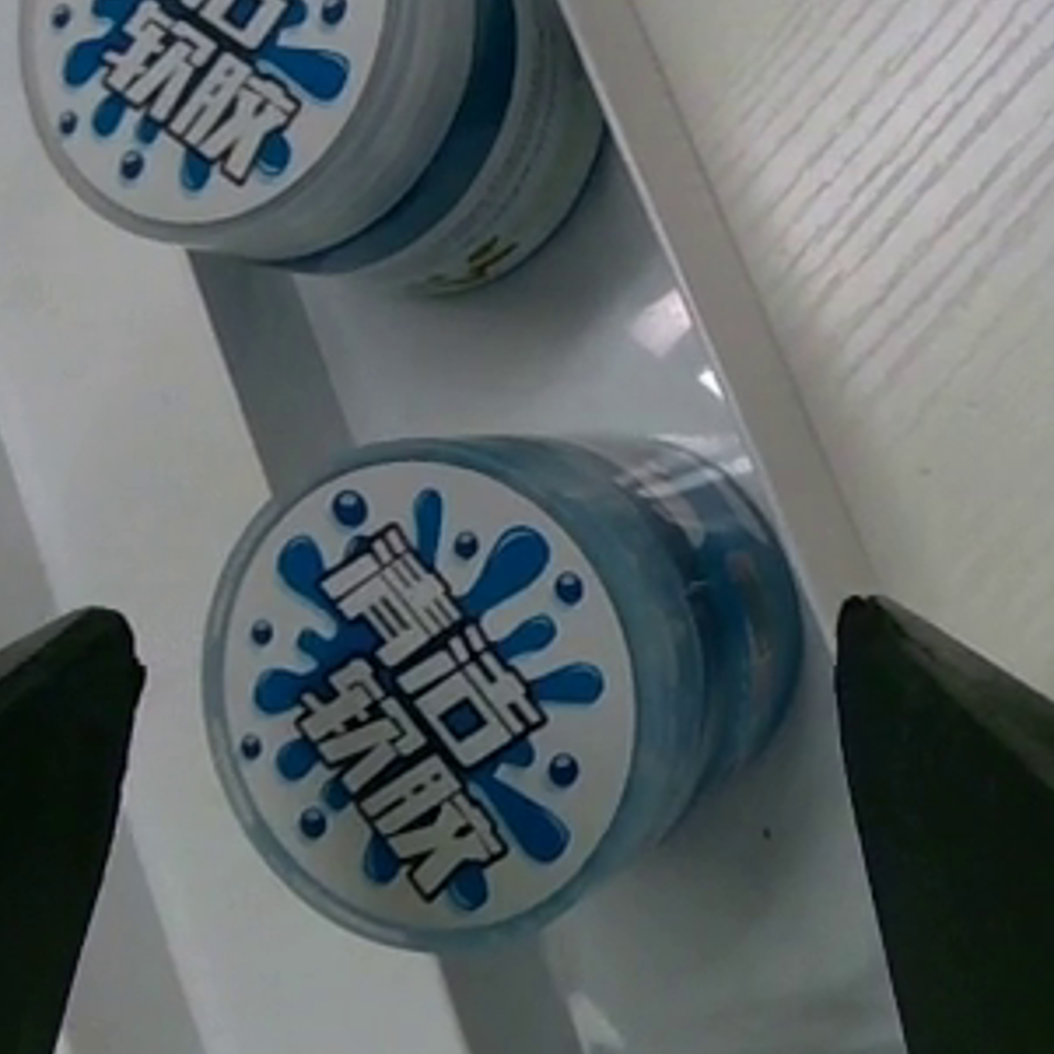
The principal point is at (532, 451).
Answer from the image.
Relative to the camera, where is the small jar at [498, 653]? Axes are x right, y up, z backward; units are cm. (-0.4, -2.4, -16.3)
